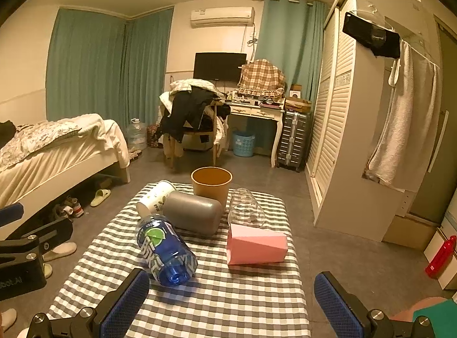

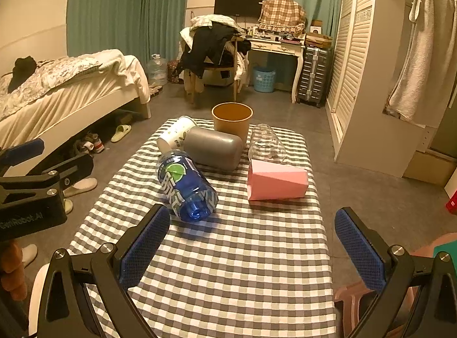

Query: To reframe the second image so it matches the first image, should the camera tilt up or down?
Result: up
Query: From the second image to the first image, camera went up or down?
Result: up
